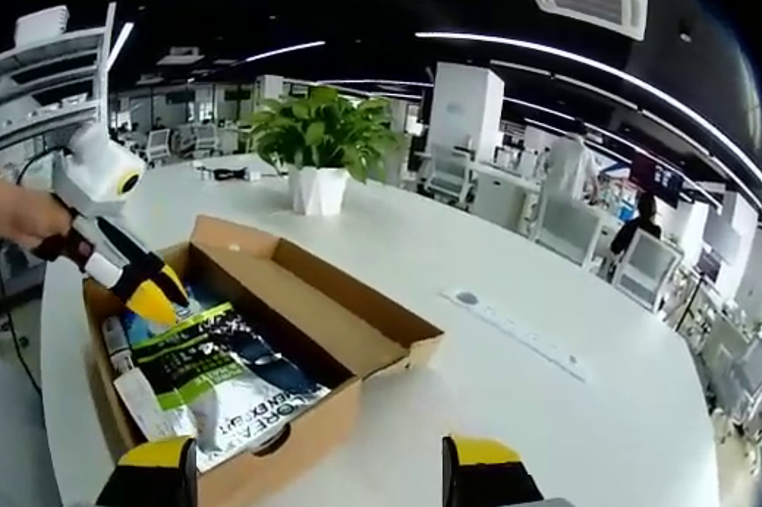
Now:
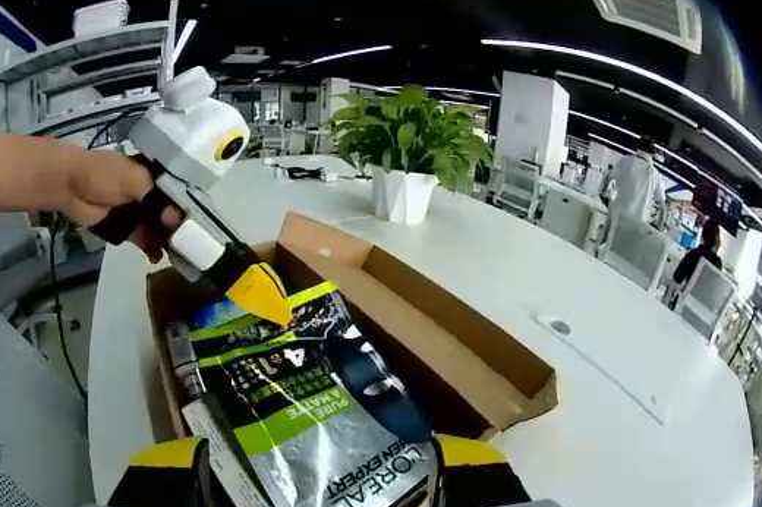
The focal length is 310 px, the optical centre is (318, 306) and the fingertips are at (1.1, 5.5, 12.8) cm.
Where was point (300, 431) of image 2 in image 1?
[203, 392]
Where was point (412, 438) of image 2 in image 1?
[296, 390]
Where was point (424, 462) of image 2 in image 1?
[305, 406]
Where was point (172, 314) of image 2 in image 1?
[107, 310]
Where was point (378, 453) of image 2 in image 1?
[264, 402]
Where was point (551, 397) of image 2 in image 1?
[425, 350]
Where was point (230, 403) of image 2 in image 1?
[155, 380]
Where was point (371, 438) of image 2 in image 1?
[258, 392]
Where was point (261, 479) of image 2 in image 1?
[173, 427]
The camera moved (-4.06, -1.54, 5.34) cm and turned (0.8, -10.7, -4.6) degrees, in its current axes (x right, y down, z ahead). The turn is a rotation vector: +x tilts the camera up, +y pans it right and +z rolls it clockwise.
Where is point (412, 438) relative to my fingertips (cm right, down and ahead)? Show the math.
In image 1: (296, 390)
Lens distortion: too large to triangulate
Depth by eye ≈ 17.2 cm
Right of the camera ≈ 5.8 cm
Down from the camera ≈ 8.2 cm
Offset = (right, down, depth) - fingertips = (5.8, 8.2, 17.2) - (1.1, 5.5, 12.8) = (4.7, 2.7, 4.4) cm
Between the fingers? no
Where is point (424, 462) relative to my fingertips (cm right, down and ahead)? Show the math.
In image 1: (305, 406)
Lens distortion: too large to triangulate
Depth by eye ≈ 15.8 cm
Right of the camera ≈ 6.2 cm
Down from the camera ≈ 9.2 cm
Offset = (right, down, depth) - fingertips = (6.2, 9.2, 15.8) - (1.1, 5.5, 12.8) = (5.1, 3.7, 3.0) cm
Between the fingers? no
